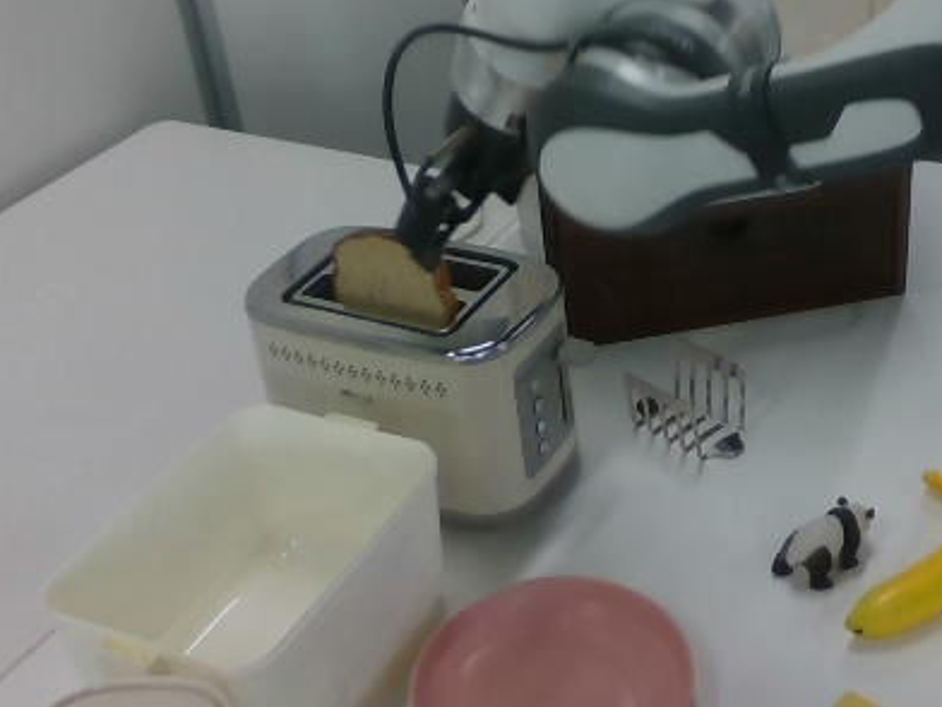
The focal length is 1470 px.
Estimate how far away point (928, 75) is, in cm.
66.8
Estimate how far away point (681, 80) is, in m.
0.77
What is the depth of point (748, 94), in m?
0.71
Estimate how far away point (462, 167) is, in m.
0.96
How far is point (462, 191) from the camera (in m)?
0.97
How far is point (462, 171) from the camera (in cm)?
96.6
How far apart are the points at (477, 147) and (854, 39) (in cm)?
31.7
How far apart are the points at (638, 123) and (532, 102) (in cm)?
15.4
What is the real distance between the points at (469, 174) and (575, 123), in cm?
21.7
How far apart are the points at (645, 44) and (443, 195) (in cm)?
22.5
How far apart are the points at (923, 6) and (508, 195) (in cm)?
47.1
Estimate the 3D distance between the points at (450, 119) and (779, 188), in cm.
28.8
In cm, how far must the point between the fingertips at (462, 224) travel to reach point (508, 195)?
4.4
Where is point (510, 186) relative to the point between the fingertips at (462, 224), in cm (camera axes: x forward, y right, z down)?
1.0, 3.5, -2.9
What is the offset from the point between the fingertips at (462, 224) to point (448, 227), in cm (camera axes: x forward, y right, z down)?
-7.4, -0.4, 0.6
